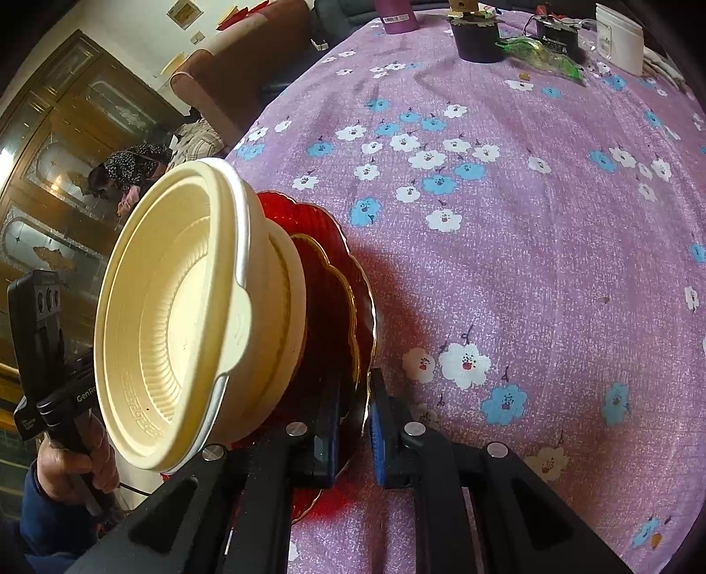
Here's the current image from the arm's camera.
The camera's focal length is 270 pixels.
[request] Need to know the nearer one: the spot at pixel x=434, y=314 or the spot at pixel x=231, y=361. Answer in a sentence.
[reply] Of the spot at pixel x=231, y=361 and the spot at pixel x=434, y=314, the one nearer the lens is the spot at pixel x=231, y=361.
[request] In this picture, how far from the camera is the spot at pixel x=344, y=488? Answer in a sentence.
[reply] The camera is separated from the spot at pixel x=344, y=488 by 4.6 in.
[request] Quick one: depth of the top bowl seen at x=177, y=309? Answer in a sentence.
[reply] The depth at the top bowl seen at x=177, y=309 is 5.8 in.
[request] If you measured straight from the top bowl seen at x=177, y=309 to the spot at pixel x=434, y=314 with a ruler, what would you get? Answer in a sentence.
[reply] The estimated distance from the spot at pixel x=434, y=314 to the top bowl seen at x=177, y=309 is 6.1 in.
